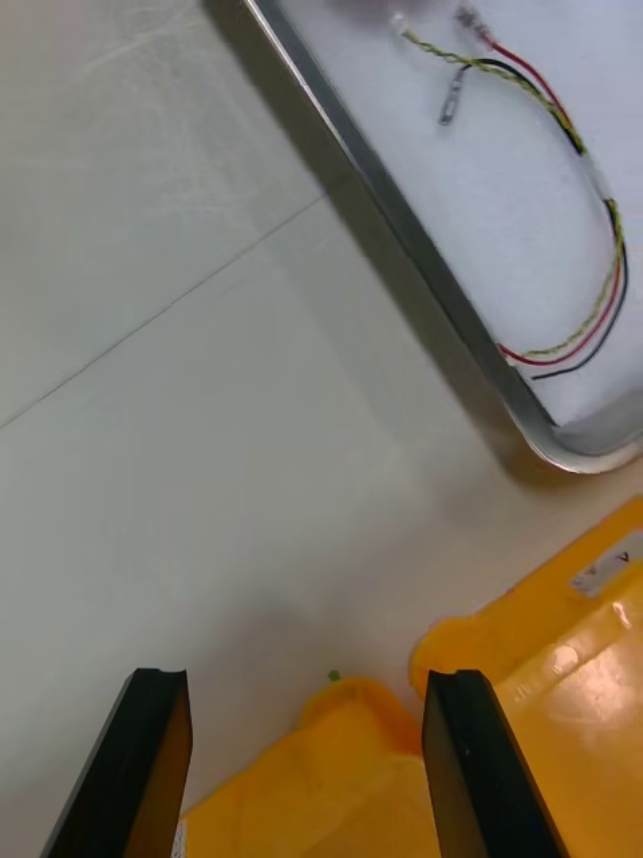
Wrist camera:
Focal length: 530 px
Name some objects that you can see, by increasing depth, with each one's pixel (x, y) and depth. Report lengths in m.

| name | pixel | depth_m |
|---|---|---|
| yellow plastic bin | [350, 780] | 0.199 |
| yellow plastic bin | [561, 652] | 0.206 |
| wire harness | [591, 334] | 0.259 |
| metal tray | [612, 437] | 0.266 |

